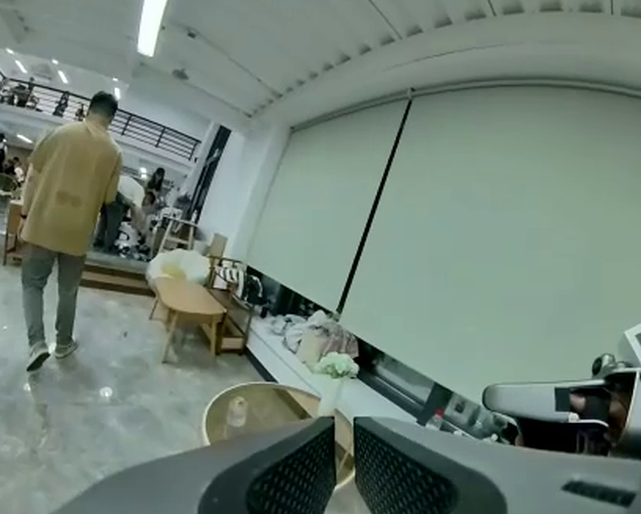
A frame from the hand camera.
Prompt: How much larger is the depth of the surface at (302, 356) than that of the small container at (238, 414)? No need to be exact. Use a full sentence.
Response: The camera's distance to the surface at (302, 356) is greater than its distance to the small container at (238, 414) by 83 cm.

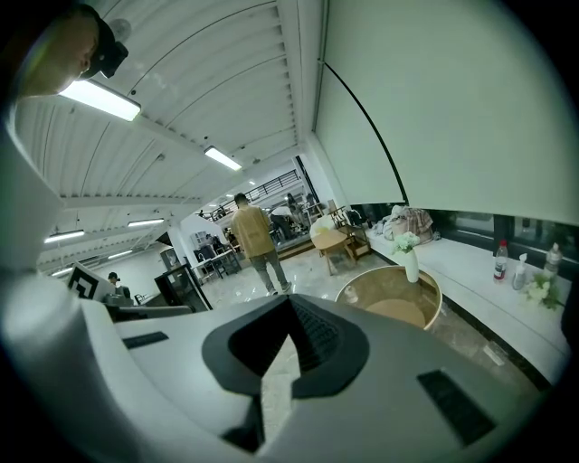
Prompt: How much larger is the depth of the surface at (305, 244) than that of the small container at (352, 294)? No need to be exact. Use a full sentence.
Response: The camera's distance to the surface at (305, 244) is greater than its distance to the small container at (352, 294) by 320 cm.

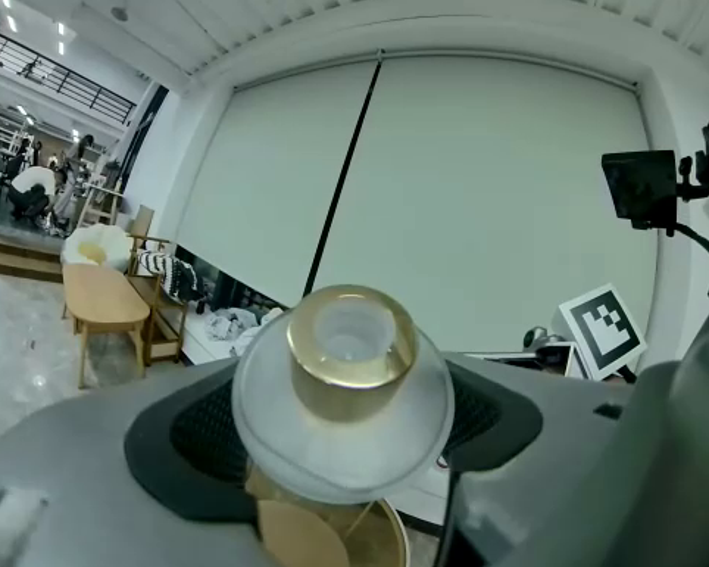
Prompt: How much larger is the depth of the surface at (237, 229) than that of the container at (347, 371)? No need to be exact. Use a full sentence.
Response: The camera's distance to the surface at (237, 229) is greater than its distance to the container at (347, 371) by 143 cm.

